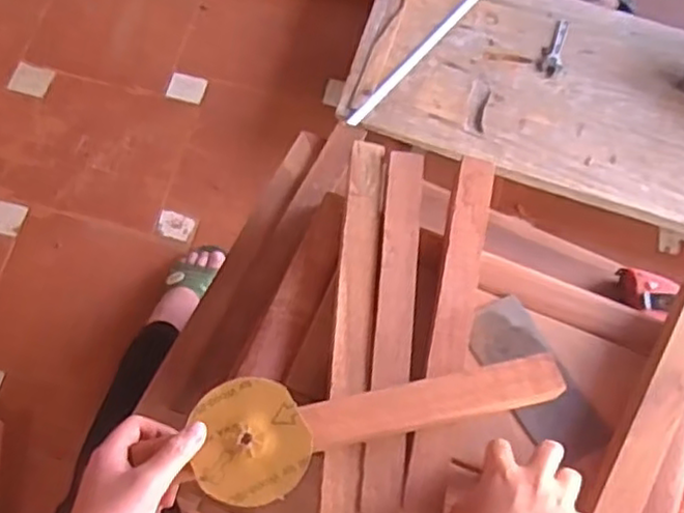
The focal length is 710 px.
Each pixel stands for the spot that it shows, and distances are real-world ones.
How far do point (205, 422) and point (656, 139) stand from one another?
111.7 centimetres

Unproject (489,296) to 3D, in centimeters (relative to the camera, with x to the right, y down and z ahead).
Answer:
(13.2, 3.7, 65.7)

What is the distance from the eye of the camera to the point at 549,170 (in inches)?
50.65

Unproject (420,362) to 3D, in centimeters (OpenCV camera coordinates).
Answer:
(6.4, 8.8, 59.4)

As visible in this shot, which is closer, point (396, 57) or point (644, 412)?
point (644, 412)

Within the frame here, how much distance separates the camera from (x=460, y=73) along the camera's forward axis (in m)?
1.36

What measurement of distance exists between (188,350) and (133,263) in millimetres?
587

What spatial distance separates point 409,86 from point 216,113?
38.6 centimetres

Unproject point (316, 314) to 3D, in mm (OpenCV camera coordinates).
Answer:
(-24, 53, 637)

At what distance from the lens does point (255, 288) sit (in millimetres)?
691

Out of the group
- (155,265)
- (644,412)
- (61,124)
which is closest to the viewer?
(644,412)

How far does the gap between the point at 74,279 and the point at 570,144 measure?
904 mm

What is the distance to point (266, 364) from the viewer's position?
1.976ft

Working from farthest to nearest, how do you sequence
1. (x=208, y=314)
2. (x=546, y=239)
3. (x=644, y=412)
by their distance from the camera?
(x=546, y=239) → (x=208, y=314) → (x=644, y=412)

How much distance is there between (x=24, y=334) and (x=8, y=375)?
0.239 feet

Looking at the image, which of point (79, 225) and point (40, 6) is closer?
point (79, 225)

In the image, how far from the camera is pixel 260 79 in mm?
1465

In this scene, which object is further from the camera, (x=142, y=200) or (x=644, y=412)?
(x=142, y=200)

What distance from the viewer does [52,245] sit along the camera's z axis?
1.22m

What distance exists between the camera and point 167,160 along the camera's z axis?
133.5 centimetres

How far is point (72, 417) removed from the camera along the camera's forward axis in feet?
3.55

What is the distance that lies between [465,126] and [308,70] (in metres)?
0.37

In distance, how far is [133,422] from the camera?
1.733 ft
